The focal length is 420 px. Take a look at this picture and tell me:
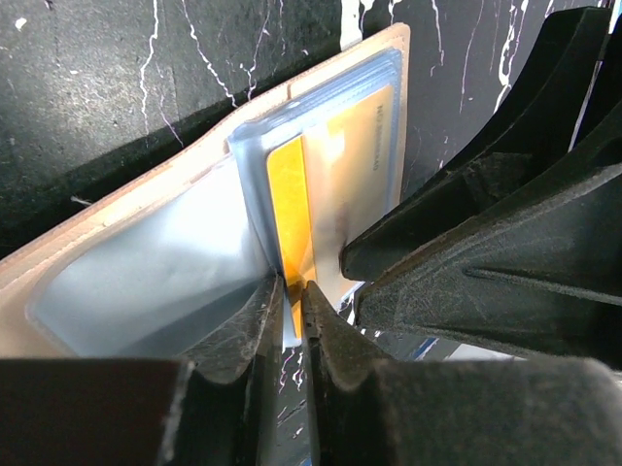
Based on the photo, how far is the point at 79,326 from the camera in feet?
0.34

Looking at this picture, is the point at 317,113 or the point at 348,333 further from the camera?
the point at 317,113

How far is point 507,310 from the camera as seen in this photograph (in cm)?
12.9

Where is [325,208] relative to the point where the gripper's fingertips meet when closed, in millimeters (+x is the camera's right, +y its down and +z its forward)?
(12, -28, 1)

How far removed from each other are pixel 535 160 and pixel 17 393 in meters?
0.16

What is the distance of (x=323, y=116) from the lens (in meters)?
0.13

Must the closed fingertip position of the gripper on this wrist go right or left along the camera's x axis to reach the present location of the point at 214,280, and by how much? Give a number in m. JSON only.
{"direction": "left", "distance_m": 0.023}

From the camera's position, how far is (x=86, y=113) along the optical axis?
0.286 ft

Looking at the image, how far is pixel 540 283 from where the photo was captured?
0.12 metres

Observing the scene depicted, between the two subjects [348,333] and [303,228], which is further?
[303,228]

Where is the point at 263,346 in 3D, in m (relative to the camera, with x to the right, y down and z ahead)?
(-0.010, 0.023, 0.087)

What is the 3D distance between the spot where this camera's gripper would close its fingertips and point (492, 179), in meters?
0.08

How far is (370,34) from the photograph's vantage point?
143mm

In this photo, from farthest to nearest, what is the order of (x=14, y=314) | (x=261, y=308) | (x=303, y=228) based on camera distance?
(x=303, y=228), (x=261, y=308), (x=14, y=314)

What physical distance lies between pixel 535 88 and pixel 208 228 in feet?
0.40

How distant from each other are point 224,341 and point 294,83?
0.08 metres

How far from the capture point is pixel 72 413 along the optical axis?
30mm

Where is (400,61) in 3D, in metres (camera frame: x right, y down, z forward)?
(0.032, -0.062, 0.152)

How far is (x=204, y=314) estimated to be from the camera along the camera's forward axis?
134mm

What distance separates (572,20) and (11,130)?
16.6 centimetres

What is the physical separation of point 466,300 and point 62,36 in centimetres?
12.0

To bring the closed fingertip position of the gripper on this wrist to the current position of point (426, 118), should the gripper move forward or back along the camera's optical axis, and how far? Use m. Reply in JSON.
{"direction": "forward", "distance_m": 0.045}

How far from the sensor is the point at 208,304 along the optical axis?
13.4cm

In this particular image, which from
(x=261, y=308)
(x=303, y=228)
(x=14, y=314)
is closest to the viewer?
(x=14, y=314)

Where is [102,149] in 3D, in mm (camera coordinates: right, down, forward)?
(-47, -19, 92)

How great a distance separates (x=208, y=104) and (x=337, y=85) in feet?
0.15

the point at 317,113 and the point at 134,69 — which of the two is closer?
the point at 134,69
